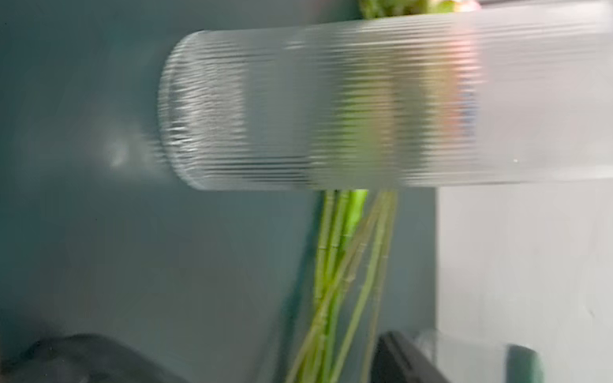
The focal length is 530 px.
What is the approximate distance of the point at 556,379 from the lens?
76.0 centimetres

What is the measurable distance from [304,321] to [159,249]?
0.178m

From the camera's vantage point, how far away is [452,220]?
836 mm

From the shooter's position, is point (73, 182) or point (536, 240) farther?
point (536, 240)

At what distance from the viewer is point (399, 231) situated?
0.633 metres

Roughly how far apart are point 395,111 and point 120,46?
0.416ft

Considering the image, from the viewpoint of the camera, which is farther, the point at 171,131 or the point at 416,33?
the point at 171,131

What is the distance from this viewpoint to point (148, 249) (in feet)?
0.863

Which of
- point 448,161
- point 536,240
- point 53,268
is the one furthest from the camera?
point 536,240

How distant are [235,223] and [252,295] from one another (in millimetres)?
48

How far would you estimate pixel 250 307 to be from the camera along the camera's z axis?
13.91 inches

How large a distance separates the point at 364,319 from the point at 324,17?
0.831 feet

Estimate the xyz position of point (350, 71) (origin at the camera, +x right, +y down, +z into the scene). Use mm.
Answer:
(18, -49, 234)

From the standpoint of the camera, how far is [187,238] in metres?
0.291

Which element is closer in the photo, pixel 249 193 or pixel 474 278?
pixel 249 193

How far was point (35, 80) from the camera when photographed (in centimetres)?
19.3

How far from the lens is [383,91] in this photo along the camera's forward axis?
0.230m

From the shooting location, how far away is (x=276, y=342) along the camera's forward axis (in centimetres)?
38.7

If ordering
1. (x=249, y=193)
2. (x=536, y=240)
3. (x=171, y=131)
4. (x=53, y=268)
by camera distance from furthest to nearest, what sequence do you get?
(x=536, y=240) → (x=249, y=193) → (x=171, y=131) → (x=53, y=268)

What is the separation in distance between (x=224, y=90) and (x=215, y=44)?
1.01 inches

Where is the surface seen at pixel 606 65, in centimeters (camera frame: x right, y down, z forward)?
(9.8, -4.2, 20.2)

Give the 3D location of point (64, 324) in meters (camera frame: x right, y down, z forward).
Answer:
(-0.101, 0.052, 0.218)

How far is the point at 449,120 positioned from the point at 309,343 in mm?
243
